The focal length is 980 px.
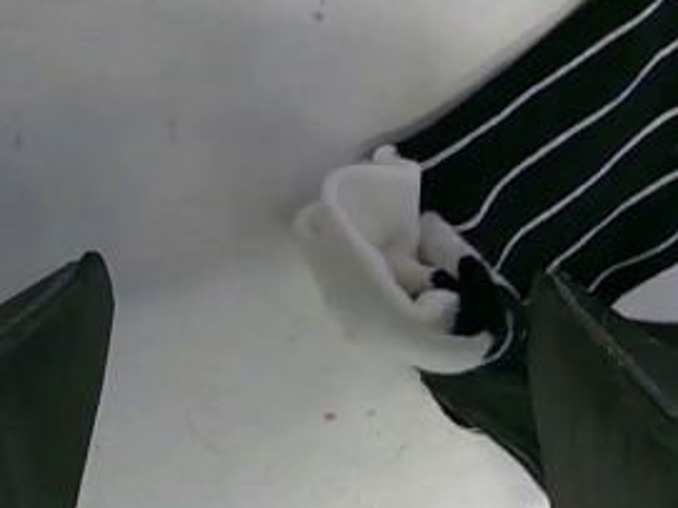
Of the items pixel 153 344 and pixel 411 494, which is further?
pixel 411 494

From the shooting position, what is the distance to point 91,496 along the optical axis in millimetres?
194

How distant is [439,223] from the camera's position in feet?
0.624

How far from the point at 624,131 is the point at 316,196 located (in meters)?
0.074

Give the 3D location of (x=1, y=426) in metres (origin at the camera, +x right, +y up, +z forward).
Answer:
(-0.037, -0.019, 0.108)

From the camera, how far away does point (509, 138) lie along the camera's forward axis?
0.198 m

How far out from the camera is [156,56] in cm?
15.5

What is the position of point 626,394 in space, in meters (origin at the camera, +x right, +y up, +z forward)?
(0.029, -0.014, 0.099)

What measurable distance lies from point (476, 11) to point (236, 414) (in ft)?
0.308

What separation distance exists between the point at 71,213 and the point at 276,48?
0.044 m

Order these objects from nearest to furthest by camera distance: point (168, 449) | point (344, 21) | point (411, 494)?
1. point (344, 21)
2. point (168, 449)
3. point (411, 494)

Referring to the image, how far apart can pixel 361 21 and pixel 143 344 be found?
0.232ft

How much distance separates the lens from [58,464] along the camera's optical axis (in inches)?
5.11

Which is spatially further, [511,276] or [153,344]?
[511,276]

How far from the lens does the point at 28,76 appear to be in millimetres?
146

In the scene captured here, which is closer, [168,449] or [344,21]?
[344,21]

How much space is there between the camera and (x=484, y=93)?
0.193m

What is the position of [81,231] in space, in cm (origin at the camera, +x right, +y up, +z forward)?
(-4.3, 0.4, 16.4)

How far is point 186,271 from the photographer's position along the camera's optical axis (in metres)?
0.179

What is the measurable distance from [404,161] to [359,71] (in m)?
0.020

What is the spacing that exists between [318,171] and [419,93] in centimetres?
2.5

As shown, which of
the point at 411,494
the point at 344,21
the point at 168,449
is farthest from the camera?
the point at 411,494

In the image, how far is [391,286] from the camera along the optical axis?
0.172m
